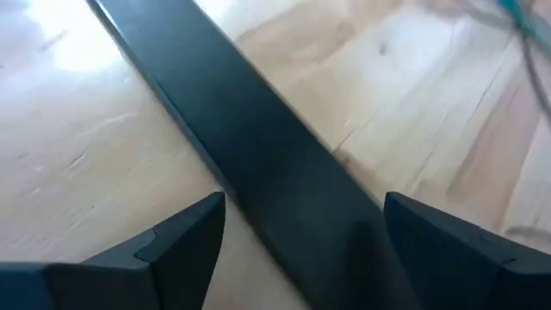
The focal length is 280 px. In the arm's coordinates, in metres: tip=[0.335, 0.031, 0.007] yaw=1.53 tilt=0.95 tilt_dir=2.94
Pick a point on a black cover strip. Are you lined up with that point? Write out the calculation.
Black cover strip: at (314, 218)
Where the gripper would land if lowered straight down: (296, 215)
Gap right in the picture ≈ 0.009 m
Gap up in the picture ≈ -0.001 m
Picture right, in the arm's axes = (cos(yaw), sin(yaw)) = (cos(1.53), sin(1.53)) = (0.041, 0.999)
Picture up, in the arm's axes = (-sin(yaw), cos(yaw)) = (-0.999, 0.041)
Move = gap right × picture right + gap up × picture up = 0.009 × (0.041, 0.999) + (-0.001) × (-0.999, 0.041) = (0.001, 0.009) m
New position = tip + move = (0.335, 0.031) + (0.001, 0.009) = (0.336, 0.040) m
Distance to move = √(0.001² + 0.009²) = 0.009 m
Lined up (within 0.02 m)? 0.009 < 0.02, so yes
